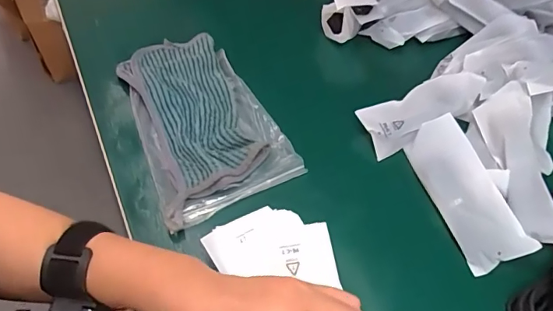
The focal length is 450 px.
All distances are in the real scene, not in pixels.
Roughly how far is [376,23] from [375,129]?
169 millimetres

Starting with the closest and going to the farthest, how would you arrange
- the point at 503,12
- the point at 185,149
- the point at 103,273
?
1. the point at 103,273
2. the point at 185,149
3. the point at 503,12

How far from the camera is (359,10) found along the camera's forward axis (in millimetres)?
563

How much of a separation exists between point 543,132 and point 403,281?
0.239m

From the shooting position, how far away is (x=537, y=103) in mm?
498

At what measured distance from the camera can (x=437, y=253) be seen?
0.424 meters

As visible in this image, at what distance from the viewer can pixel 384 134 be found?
47.4cm

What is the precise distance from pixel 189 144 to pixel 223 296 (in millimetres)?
207

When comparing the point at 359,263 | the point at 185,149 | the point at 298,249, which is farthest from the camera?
the point at 185,149

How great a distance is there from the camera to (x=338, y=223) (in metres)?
0.440

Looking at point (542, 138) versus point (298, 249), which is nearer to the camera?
point (298, 249)

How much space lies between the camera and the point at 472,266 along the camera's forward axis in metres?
0.415

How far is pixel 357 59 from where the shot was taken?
0.606 metres

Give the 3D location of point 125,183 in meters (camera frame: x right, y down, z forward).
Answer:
(-0.153, 0.029, 0.458)

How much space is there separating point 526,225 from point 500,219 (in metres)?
0.030

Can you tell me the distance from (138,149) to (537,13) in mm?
508

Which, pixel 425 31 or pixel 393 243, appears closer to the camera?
pixel 393 243

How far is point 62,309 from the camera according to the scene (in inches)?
12.85

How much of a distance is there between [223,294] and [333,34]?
0.389m

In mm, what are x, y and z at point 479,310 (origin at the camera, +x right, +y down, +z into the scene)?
(179, 137, 400)

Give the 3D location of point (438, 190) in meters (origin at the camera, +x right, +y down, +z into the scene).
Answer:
(0.160, 0.034, 0.446)

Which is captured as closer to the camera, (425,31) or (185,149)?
(185,149)

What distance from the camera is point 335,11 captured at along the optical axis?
573 millimetres
